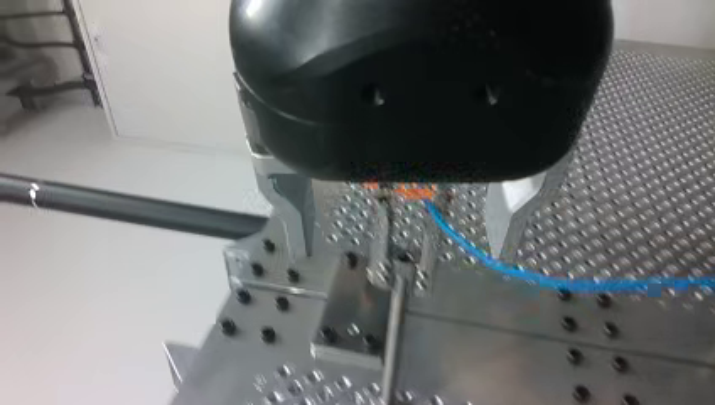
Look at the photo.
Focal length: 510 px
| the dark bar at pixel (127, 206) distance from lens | 51.8 centimetres |
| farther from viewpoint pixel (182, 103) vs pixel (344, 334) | pixel (182, 103) |
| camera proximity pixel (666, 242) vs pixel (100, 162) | pixel (666, 242) |
